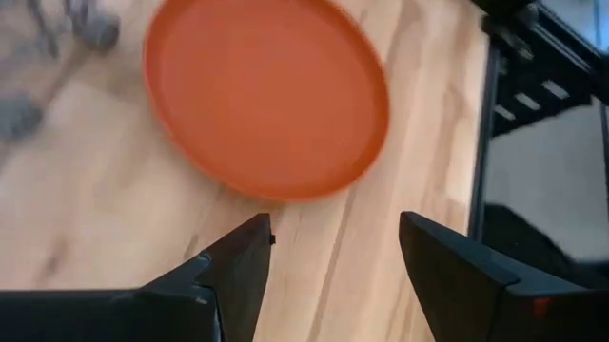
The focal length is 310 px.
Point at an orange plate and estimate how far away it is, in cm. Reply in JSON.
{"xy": [267, 95], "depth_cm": 26.6}
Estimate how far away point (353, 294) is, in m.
0.26
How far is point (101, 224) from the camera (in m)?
0.20
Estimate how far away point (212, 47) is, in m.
0.25
